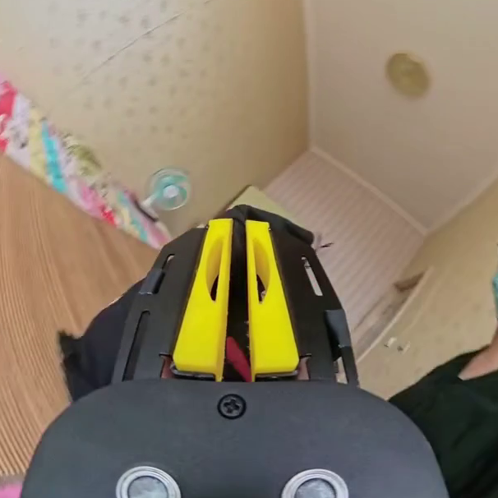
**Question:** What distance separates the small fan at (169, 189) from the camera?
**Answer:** 183.4 cm.

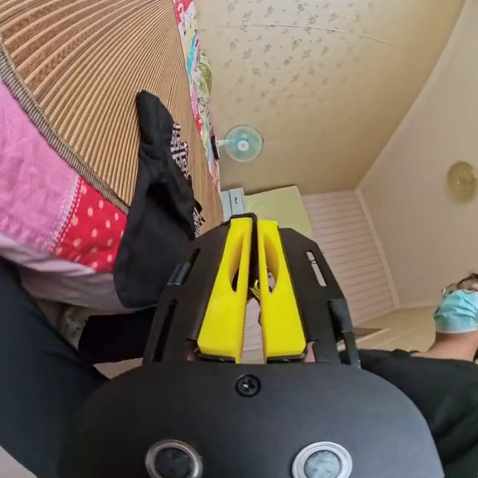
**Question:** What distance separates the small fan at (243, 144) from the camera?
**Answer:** 189.4 cm.

